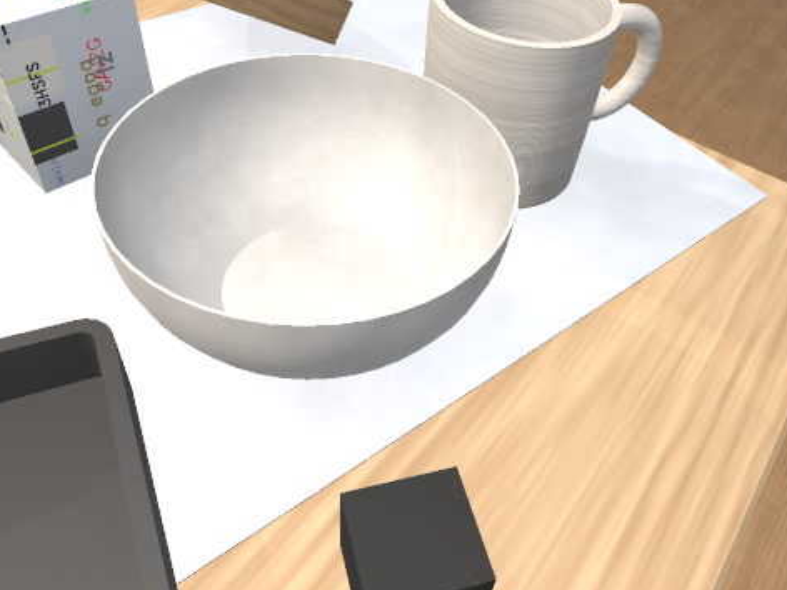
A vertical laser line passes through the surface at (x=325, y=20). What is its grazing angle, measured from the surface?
0°.
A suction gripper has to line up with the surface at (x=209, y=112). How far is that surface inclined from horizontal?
80°.
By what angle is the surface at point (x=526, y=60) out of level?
90°.
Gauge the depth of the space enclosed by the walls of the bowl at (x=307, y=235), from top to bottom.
5.3 centimeters.
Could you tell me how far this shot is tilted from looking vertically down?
42°.
